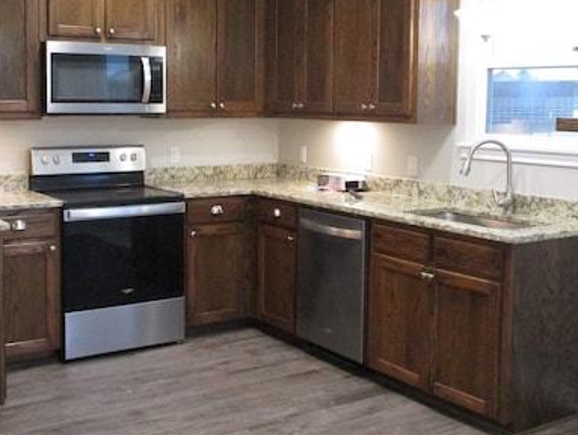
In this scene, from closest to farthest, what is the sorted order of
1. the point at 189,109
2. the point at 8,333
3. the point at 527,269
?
the point at 527,269 < the point at 8,333 < the point at 189,109

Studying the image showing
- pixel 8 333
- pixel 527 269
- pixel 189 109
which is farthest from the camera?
pixel 189 109

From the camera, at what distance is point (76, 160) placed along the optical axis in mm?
4755

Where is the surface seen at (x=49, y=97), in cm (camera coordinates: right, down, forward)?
(-136, -68, 435)

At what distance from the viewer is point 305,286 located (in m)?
4.58

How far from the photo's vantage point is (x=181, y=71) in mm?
4908

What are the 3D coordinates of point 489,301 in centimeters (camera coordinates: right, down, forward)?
(87, 36, 350)

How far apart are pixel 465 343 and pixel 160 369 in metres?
1.66

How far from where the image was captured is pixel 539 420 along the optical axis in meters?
3.63

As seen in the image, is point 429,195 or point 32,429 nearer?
point 32,429

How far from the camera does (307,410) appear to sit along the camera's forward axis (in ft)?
12.5

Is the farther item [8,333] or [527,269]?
[8,333]

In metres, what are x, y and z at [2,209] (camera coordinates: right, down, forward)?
(-1.50, -0.04, 4.02)

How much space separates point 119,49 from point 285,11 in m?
1.15

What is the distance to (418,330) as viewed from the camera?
3863 millimetres

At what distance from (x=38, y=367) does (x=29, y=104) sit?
146 centimetres

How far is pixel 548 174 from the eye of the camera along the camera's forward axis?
12.7 ft

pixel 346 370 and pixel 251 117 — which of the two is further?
pixel 251 117

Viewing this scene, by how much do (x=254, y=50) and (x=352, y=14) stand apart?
3.00 ft

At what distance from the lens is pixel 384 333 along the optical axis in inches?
160

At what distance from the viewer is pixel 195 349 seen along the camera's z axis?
4.66 metres

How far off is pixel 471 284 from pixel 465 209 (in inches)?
30.4

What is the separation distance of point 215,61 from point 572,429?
9.70 feet
